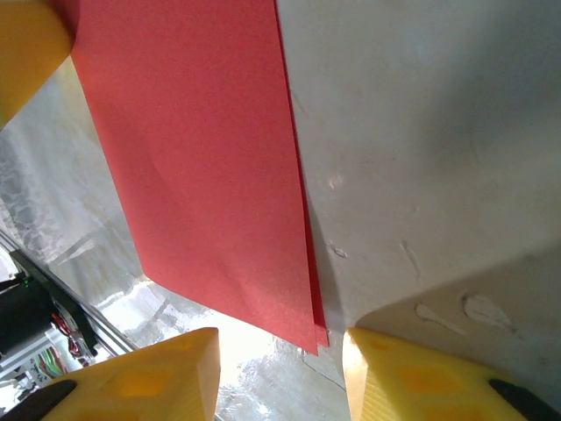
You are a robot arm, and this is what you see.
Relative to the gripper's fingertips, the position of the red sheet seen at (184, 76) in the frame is higher.
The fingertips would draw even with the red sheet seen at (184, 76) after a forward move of 1.1 in.
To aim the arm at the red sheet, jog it 1.0 in left and 2.6 in up.
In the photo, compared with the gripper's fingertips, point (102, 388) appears lower.
